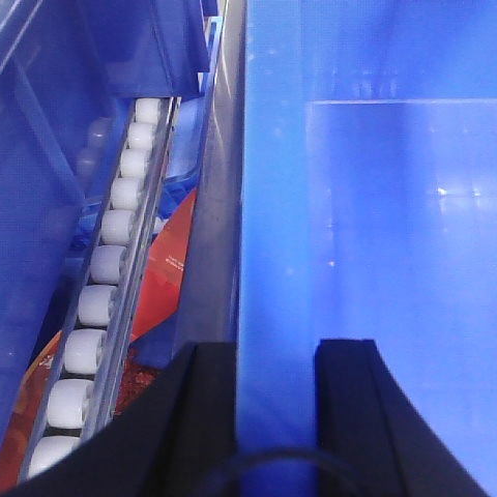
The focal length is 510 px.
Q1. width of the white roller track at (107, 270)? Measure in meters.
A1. 0.024 meters

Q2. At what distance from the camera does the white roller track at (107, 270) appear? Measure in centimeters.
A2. 40.6 centimeters

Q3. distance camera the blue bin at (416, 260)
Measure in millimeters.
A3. 284 millimeters

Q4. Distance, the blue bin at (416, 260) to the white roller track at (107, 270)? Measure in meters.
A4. 0.244 meters

